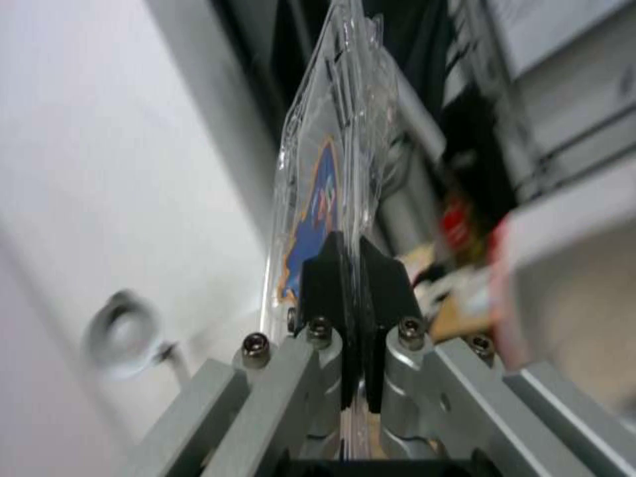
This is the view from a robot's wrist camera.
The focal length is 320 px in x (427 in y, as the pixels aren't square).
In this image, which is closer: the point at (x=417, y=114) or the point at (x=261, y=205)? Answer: the point at (x=261, y=205)
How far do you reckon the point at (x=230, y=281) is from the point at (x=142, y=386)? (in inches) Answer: 20.1 inches
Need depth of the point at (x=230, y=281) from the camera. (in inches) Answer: 32.8 inches
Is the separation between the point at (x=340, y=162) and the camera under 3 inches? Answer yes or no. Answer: no
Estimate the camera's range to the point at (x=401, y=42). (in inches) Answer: 39.3 inches
